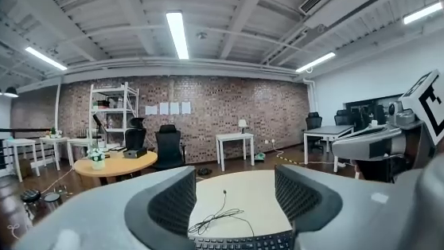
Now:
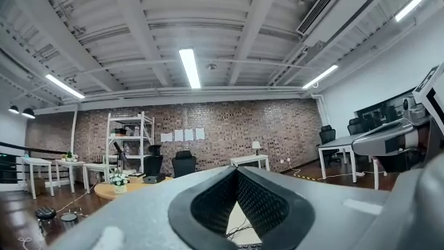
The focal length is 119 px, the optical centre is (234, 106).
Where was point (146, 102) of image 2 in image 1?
[131, 72]
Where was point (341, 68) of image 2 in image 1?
[338, 57]
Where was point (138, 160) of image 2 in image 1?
[122, 133]
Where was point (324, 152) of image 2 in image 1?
[308, 138]
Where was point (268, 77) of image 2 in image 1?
[262, 55]
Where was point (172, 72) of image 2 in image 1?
[159, 39]
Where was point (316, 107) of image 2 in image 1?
[306, 92]
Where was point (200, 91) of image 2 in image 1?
[188, 62]
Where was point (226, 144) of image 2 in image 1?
[212, 120]
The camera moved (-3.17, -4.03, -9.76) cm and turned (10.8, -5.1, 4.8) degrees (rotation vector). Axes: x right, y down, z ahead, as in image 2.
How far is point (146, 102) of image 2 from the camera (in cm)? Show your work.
Same point in image 1: (131, 72)
Lens distortion: too large to triangulate
Depth by eye ≈ 285.8 cm
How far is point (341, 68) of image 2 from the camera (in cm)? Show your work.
Same point in image 1: (338, 57)
Lens distortion: too large to triangulate
Depth by eye ≈ 261.6 cm
